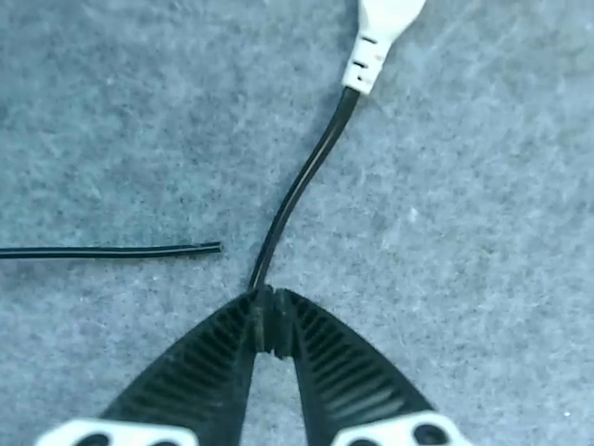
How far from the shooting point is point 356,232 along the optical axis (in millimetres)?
141

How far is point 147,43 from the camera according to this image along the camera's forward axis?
129 millimetres

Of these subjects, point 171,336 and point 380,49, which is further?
point 171,336

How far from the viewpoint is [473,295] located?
0.145m

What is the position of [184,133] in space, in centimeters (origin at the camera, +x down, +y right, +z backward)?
(-2.9, -4.0, -13.4)

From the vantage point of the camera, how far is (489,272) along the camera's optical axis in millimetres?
144

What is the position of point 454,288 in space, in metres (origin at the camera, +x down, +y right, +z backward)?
(0.022, 0.050, -0.145)

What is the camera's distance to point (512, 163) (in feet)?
0.449

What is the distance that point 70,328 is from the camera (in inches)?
5.71

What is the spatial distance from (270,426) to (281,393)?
14mm

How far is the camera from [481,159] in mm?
136

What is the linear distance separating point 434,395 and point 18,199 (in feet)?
0.518

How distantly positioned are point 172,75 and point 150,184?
0.035m

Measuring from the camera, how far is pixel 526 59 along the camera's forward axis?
0.132m

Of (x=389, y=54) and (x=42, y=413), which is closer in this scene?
(x=389, y=54)

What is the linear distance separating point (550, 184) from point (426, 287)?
5.3 centimetres
